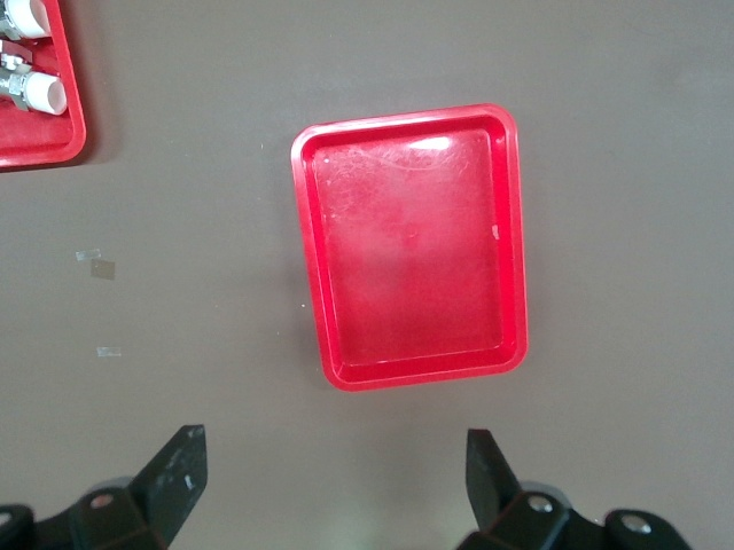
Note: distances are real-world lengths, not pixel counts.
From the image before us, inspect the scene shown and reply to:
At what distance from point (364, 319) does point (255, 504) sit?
0.322 meters

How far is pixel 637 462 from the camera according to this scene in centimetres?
63.1

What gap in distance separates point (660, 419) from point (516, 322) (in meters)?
0.272

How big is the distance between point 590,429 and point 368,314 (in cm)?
35.4

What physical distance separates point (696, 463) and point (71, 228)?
910 millimetres

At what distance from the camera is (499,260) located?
56.2cm

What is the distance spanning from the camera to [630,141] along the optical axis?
54.0cm

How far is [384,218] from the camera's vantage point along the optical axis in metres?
0.554

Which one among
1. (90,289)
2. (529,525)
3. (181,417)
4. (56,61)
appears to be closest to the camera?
(529,525)

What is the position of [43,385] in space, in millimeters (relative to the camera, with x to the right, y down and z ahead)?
(-442, 147, 595)

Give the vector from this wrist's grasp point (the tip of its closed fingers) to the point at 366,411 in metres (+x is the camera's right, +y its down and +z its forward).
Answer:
(0.006, 0.126, 0.445)

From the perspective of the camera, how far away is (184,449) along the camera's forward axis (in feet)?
0.434

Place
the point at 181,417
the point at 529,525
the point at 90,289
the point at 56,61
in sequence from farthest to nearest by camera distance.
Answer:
the point at 181,417
the point at 90,289
the point at 56,61
the point at 529,525

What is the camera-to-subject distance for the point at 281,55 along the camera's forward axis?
20.25 inches

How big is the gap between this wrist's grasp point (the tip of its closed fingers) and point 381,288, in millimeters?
412

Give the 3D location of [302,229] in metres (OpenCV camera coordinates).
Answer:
(-0.080, -0.056, 0.529)

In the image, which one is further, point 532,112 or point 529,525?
point 532,112

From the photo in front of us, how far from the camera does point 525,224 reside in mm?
559

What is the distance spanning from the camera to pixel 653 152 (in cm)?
54.3

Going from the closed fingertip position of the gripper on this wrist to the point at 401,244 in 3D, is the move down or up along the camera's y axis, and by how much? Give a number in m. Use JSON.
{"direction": "up", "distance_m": 0.100}

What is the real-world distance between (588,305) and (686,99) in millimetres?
274

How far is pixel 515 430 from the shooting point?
0.618 m

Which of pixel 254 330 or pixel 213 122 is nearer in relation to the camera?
pixel 213 122

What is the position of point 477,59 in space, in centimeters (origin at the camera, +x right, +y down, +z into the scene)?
(12.7, -25.6, 51.8)

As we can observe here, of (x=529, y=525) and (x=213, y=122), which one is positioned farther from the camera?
(x=213, y=122)

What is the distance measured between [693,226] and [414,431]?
0.453 m

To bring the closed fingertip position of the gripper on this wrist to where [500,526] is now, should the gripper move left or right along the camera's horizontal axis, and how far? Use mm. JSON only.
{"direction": "right", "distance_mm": 40}
